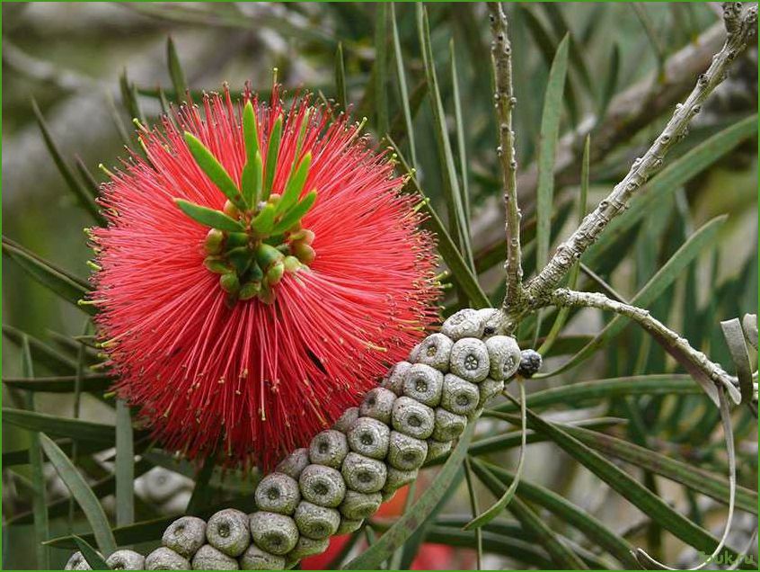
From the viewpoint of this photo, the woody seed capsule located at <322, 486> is twenty centimetres away.
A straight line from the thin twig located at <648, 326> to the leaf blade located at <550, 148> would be five centimetres long.
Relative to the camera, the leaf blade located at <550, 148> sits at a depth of twenty-four centimetres.
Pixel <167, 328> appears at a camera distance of twenty-one centimetres.
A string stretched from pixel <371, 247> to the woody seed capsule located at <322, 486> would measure four centimetres.
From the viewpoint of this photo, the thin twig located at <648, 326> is twenty-one centimetres away.
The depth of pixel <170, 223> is twenty-one centimetres.
